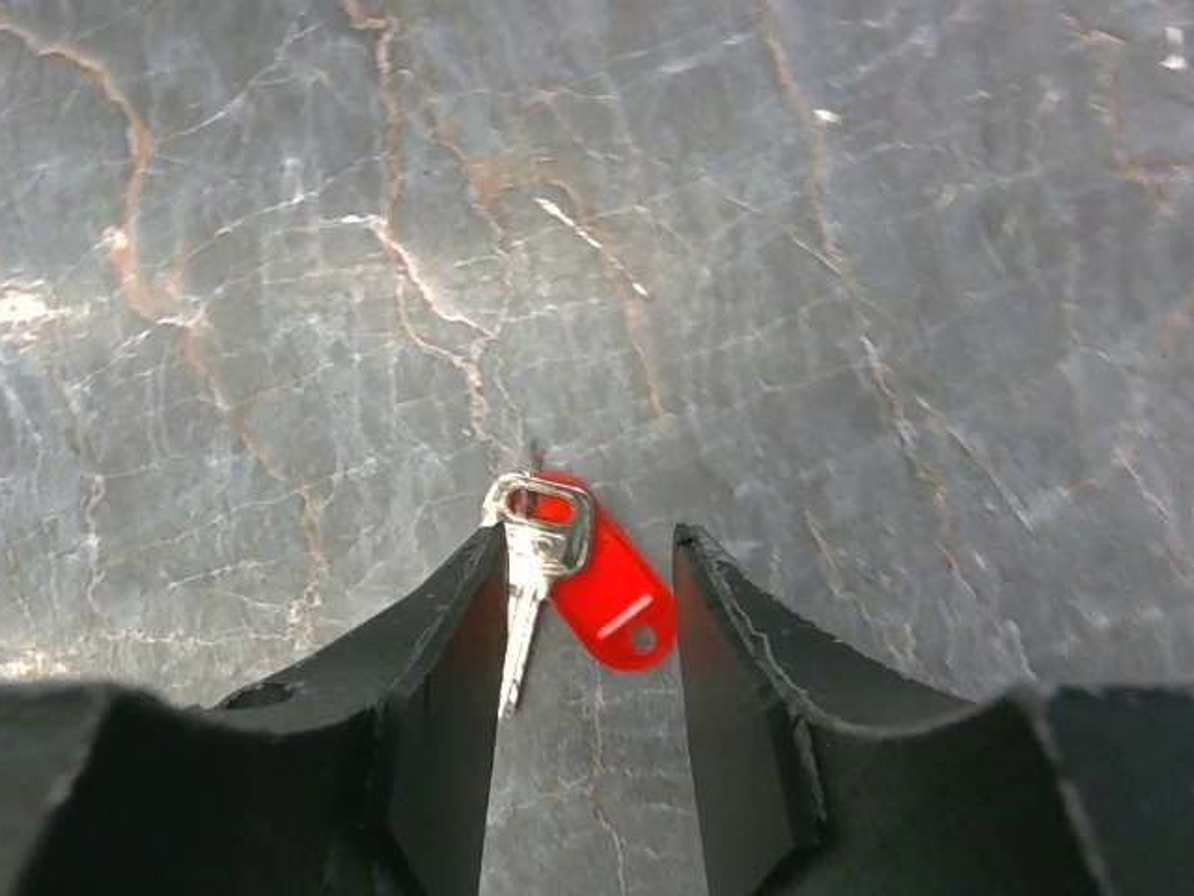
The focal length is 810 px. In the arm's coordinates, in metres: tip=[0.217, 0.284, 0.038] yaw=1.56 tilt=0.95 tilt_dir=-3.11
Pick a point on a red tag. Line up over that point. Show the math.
Red tag: at (610, 598)
Where the gripper would land: (599, 535)
Offset right in the picture ≈ 0.002 m
Offset up in the picture ≈ -0.014 m
Picture right, in the arm's axes = (cos(yaw), sin(yaw)) = (cos(1.56), sin(1.56)) = (0.011, 1.000)
Picture up, in the arm's axes = (-sin(yaw), cos(yaw)) = (-1.000, 0.011)
Move = offset right · picture right + offset up · picture up = 0.002 · (0.011, 1.000) + (-0.014) · (-1.000, 0.011) = (0.014, 0.002) m
Target = tip + move = (0.217, 0.284) + (0.014, 0.002) = (0.231, 0.286) m
Distance to move = √(0.014² + 0.002²) = 0.014 m
Lined up already (within 0.02 m)? 0.014 < 0.02, so yes
